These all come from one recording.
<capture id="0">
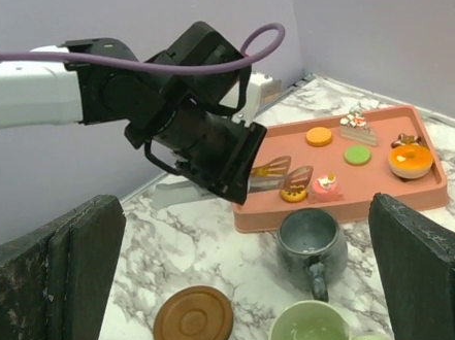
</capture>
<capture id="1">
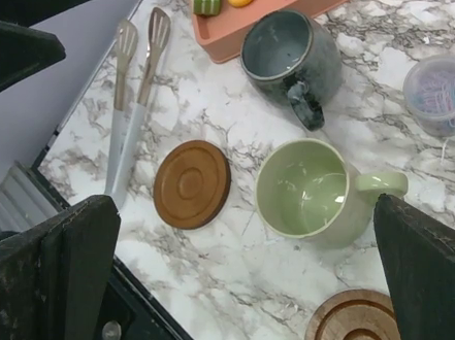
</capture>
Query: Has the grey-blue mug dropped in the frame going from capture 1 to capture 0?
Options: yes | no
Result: yes
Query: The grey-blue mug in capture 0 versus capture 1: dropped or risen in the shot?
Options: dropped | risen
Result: dropped
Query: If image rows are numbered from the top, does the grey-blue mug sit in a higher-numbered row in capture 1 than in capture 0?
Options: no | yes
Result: no
